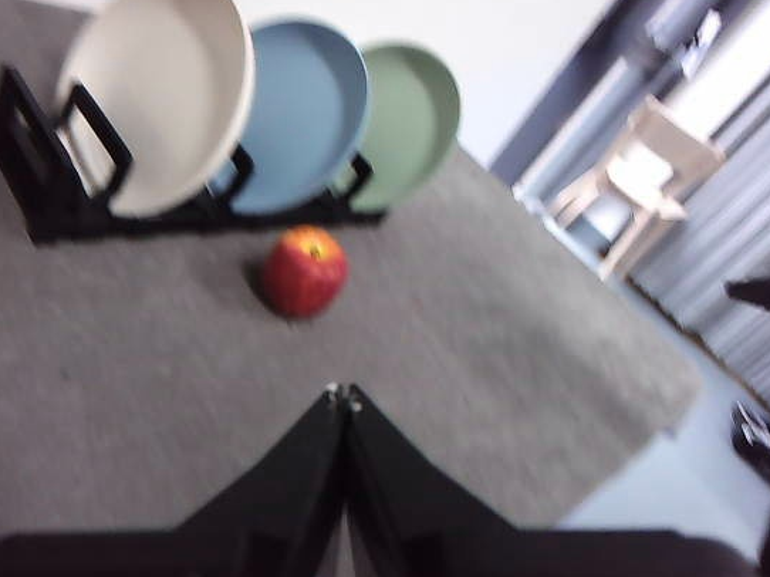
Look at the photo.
The separation between the fingertips and the apple measures 15.0 inches.
Along the tool axis, the plate rack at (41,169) sits beyond the tool tip by 14.5 inches.
To be in line with the plate rack, the fingertips should slide 8.9 inches left.
